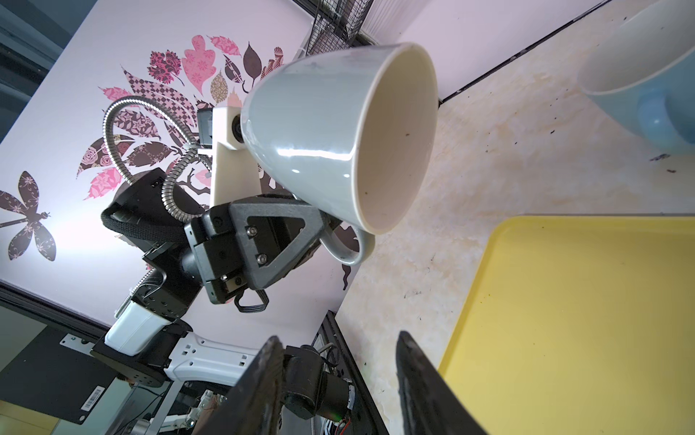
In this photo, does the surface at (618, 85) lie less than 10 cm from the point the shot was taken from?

nope

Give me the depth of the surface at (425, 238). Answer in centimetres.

about 51.4 cm

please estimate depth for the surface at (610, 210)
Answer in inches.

about 9.9 in

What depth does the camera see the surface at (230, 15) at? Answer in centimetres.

about 68.6 cm

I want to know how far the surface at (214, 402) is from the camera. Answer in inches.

about 31.1 in

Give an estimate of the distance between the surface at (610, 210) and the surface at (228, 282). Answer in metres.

about 0.377 m

